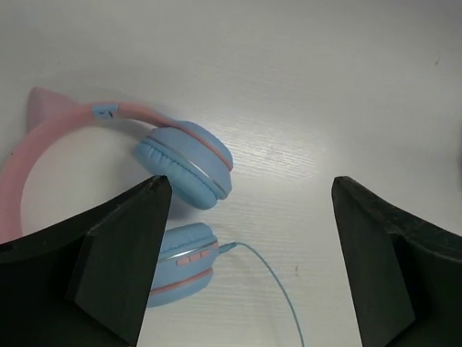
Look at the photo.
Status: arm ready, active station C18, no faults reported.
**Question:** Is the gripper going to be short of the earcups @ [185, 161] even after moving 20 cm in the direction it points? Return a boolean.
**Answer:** false

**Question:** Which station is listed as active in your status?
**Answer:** Station C18

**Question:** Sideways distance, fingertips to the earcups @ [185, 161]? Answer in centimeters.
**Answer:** left 5.7 cm

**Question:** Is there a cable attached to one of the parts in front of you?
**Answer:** Yes, a thin cable comes out of one of them.

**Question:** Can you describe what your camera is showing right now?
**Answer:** A pair of headphones with a pink headband and blue earcups lies on a pale surface, with two dark gripper fingers at the lower edges of the view.

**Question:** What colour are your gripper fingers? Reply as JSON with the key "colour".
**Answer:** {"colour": "black"}

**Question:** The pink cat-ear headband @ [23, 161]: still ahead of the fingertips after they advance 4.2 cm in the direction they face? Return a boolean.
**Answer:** true

